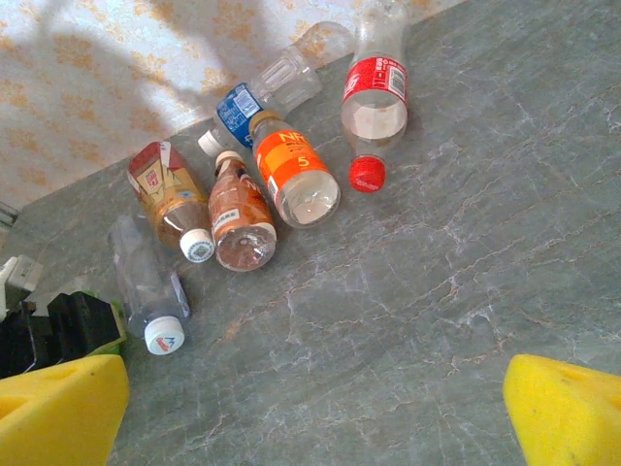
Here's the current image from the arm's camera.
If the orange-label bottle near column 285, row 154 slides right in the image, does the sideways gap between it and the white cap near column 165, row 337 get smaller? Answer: no
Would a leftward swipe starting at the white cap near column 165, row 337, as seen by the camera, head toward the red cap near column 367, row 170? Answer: no
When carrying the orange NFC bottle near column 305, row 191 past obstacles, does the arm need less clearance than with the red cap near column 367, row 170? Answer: no
